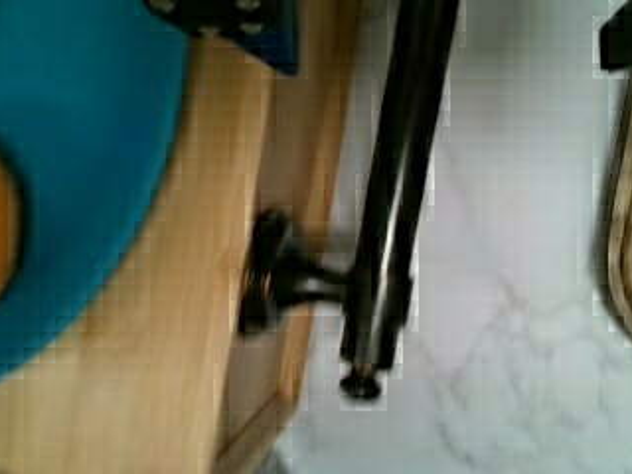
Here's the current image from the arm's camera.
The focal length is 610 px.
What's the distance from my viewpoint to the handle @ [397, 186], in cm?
Approximately 22 cm.
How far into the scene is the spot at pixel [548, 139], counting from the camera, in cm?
Approximately 29 cm.
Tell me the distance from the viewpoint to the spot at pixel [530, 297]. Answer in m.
Approximately 0.30 m.
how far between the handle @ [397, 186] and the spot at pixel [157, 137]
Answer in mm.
Approximately 89 mm.
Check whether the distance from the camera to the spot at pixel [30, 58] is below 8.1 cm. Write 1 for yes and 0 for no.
0
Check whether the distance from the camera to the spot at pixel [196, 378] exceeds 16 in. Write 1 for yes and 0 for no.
0
